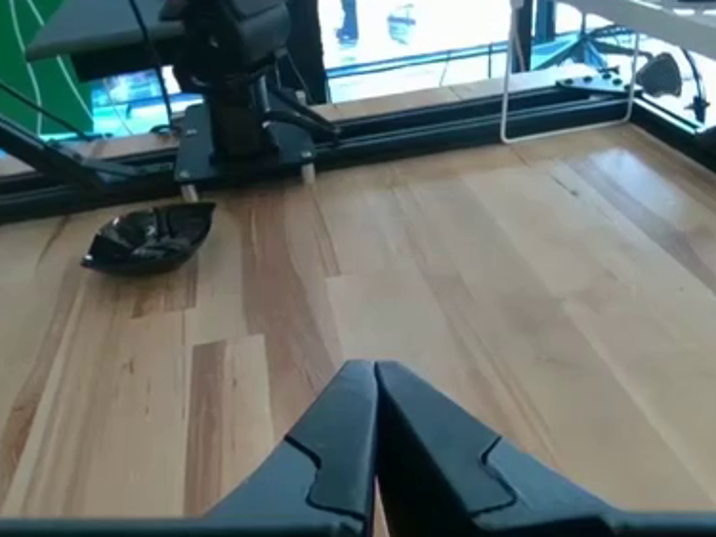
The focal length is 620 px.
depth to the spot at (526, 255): 43 cm
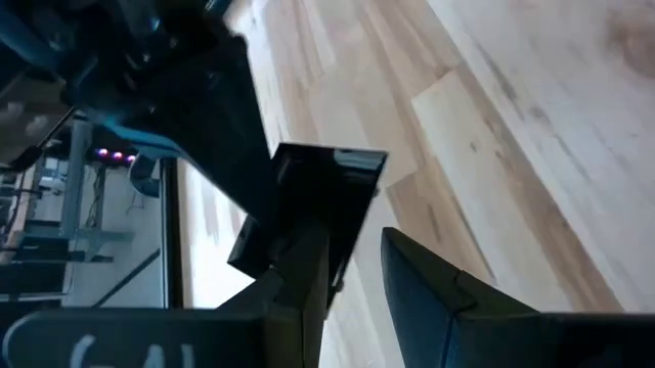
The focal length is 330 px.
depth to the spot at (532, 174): 18 cm
